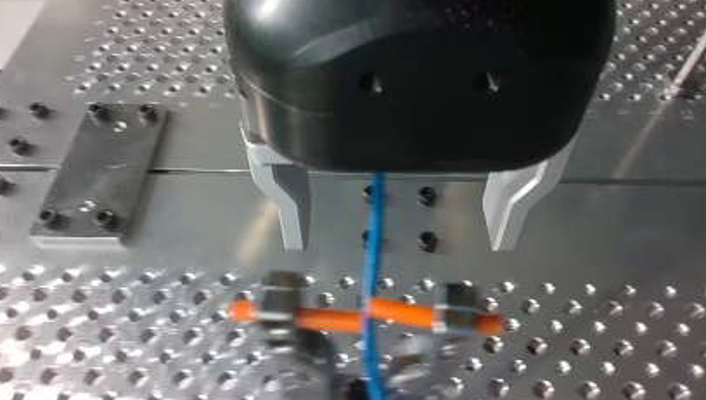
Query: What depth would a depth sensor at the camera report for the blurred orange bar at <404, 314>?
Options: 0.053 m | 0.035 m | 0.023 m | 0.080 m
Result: 0.080 m
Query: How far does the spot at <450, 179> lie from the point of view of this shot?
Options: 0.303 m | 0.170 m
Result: 0.303 m
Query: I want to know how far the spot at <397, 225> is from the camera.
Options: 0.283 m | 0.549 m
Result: 0.283 m
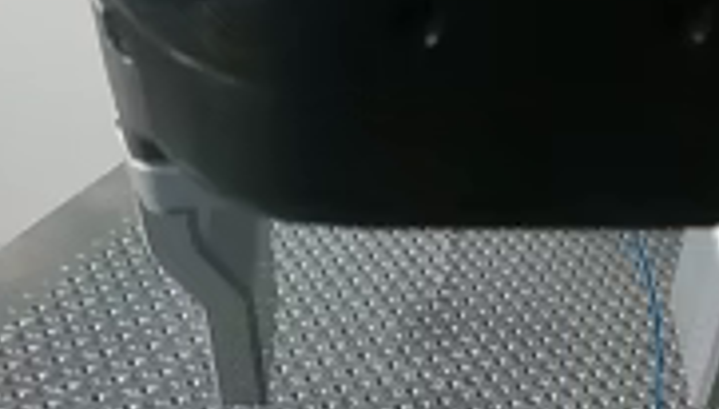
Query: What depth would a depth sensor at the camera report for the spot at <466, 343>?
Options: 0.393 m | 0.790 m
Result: 0.790 m
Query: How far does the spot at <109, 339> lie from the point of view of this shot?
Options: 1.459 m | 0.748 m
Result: 0.748 m
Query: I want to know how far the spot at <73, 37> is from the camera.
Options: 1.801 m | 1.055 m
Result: 1.801 m
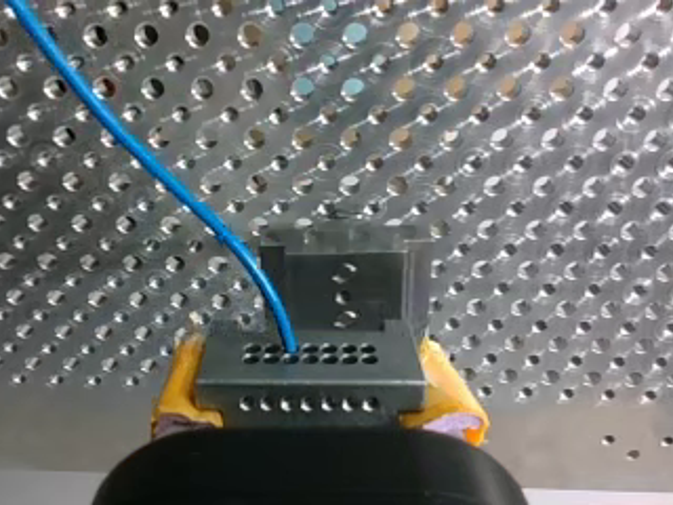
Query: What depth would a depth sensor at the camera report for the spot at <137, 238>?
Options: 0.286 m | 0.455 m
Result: 0.286 m
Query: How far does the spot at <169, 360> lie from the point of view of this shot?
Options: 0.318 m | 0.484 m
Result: 0.318 m
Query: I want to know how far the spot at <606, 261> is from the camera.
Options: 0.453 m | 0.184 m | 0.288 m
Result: 0.288 m
